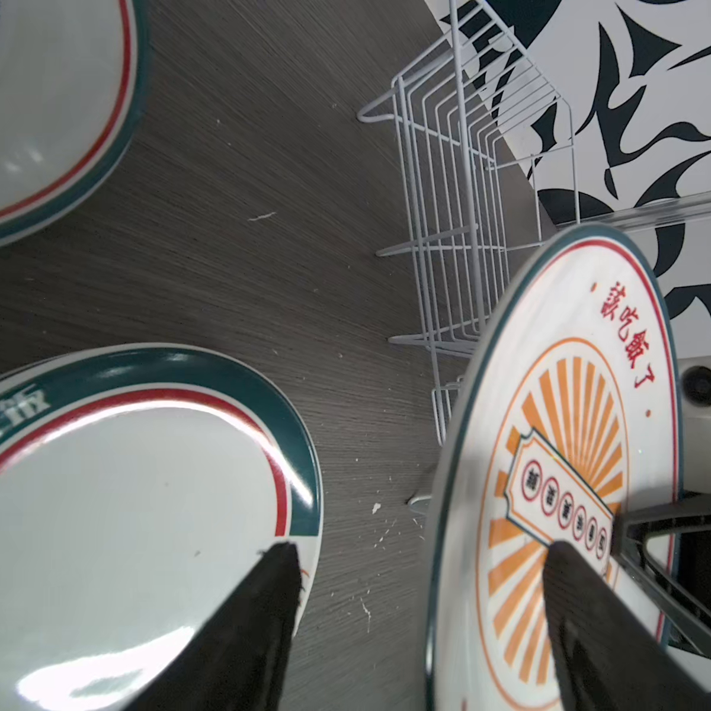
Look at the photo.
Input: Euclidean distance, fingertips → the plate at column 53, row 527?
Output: 14cm
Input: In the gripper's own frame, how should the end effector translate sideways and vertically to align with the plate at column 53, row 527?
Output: left 13cm and down 4cm
